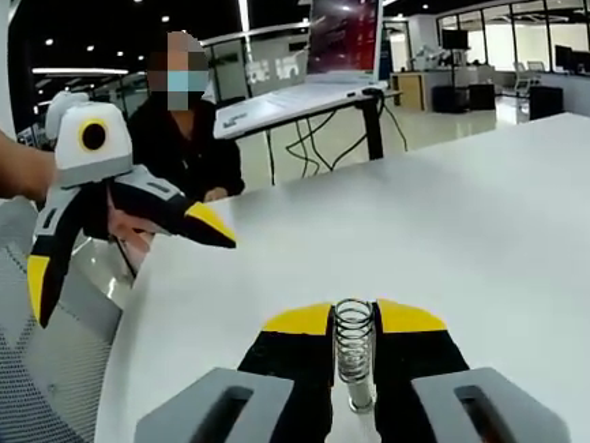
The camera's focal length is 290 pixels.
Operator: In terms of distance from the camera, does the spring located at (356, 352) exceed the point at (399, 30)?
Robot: No
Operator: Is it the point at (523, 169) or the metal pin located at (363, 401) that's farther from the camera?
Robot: The point at (523, 169)
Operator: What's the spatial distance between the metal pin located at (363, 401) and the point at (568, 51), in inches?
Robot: 213.1 in
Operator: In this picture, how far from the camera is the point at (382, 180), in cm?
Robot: 45.5 cm
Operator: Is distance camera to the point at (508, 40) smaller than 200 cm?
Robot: No
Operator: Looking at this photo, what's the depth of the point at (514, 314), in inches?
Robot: 6.6 in
